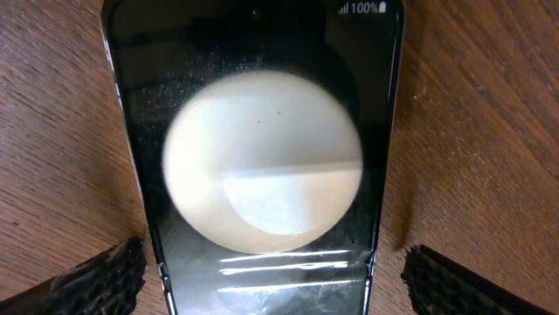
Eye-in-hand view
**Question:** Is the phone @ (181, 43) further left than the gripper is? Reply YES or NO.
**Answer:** YES.

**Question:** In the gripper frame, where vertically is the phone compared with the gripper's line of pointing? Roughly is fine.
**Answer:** 0.07 meters up.

